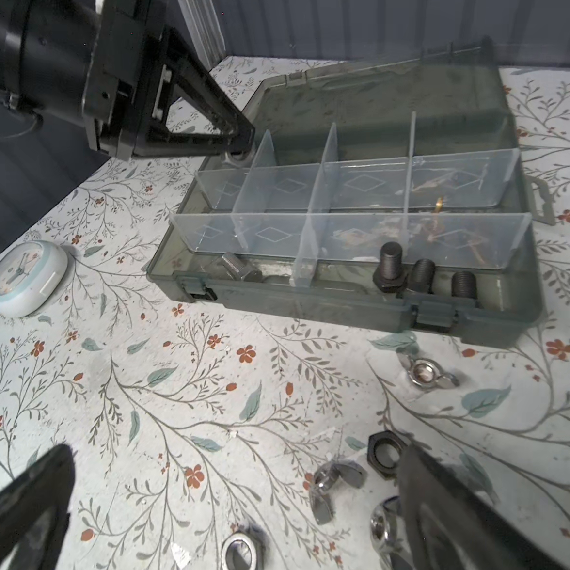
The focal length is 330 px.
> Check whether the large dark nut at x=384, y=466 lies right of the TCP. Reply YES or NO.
YES
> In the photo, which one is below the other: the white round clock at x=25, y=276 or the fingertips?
The fingertips
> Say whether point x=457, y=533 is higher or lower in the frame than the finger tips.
Lower
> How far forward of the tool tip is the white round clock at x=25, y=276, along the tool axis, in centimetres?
Around 29.7 centimetres
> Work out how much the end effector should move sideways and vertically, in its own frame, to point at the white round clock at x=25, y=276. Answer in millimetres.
Left 266 millimetres, down 91 millimetres
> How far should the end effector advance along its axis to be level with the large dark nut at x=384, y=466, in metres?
Around 0.070 metres
